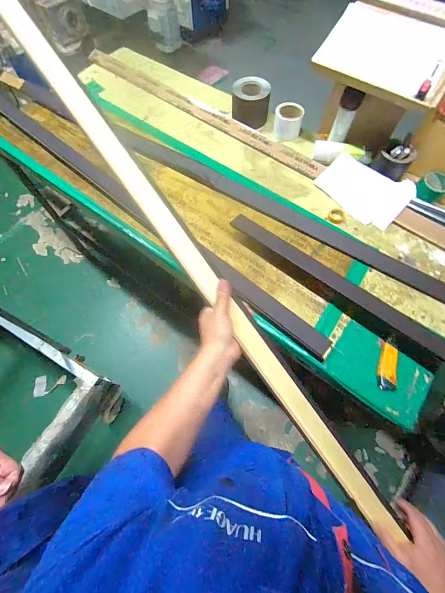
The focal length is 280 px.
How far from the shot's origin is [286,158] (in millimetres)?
1046

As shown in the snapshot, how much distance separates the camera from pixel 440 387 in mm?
958

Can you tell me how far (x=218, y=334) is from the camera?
1.562 ft

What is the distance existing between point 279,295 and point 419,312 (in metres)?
0.400

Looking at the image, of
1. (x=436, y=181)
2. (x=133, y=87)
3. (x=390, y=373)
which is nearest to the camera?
(x=390, y=373)

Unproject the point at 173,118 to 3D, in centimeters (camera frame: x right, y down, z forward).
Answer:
(-20.9, -77.2, 119.0)

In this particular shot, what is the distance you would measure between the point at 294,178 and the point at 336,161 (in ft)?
0.490

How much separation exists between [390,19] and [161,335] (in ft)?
5.500

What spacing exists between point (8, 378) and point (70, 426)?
3.074 ft

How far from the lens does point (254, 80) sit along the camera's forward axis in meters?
1.120

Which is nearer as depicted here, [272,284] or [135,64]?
[272,284]

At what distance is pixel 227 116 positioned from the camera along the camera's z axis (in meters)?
1.154

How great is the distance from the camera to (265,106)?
112.6 centimetres

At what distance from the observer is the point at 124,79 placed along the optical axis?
1295 mm

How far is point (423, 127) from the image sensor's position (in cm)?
93.8

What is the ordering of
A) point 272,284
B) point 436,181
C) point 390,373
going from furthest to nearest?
point 436,181 → point 272,284 → point 390,373

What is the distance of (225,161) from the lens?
1082 mm

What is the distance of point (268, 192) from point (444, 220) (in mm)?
589

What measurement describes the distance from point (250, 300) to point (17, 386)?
1655 mm

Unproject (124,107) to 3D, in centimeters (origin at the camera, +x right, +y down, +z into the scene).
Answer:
(-44.2, -85.6, 124.3)

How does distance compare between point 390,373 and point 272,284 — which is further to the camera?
point 272,284

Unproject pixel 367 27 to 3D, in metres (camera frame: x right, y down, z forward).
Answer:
(0.452, -0.833, 0.847)

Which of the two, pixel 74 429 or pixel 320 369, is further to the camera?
pixel 74 429
